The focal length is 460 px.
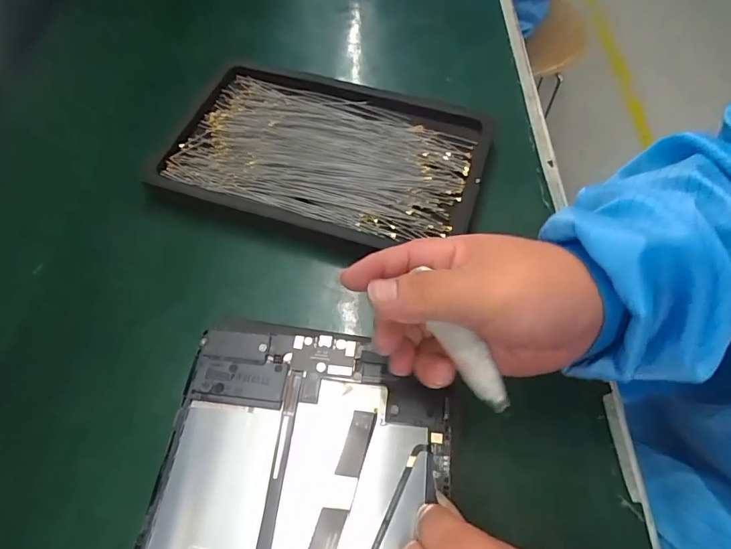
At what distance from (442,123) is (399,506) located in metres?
0.29

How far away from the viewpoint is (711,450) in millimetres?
240

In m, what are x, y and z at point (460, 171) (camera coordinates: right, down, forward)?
(0.074, -0.080, 0.357)

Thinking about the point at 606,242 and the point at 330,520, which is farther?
the point at 330,520

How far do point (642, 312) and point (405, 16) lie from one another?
1.391ft

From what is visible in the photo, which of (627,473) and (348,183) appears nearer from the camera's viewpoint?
(627,473)

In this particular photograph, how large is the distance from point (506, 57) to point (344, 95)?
0.610 feet

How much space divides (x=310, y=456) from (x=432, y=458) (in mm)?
64

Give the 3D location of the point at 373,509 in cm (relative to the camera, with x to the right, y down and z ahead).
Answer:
(0.4, 11.7, 23.1)

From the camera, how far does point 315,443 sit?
0.809 feet

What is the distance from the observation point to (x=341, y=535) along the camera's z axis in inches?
8.83

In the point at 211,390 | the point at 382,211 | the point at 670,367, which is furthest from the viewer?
the point at 382,211

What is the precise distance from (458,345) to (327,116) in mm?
245

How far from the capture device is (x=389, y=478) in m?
0.24

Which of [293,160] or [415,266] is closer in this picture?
[415,266]

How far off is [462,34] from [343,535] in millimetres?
477

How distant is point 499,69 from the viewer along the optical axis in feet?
1.49

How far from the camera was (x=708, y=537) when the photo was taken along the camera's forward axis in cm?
22.7

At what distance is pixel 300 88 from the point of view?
1.314 ft

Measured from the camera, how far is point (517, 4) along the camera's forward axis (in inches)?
31.66

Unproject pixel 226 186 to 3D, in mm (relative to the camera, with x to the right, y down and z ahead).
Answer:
(-106, -67, 351)

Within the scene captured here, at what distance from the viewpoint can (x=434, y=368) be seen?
0.23m

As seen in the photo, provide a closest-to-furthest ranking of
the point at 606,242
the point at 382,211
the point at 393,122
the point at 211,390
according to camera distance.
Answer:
the point at 606,242, the point at 211,390, the point at 382,211, the point at 393,122
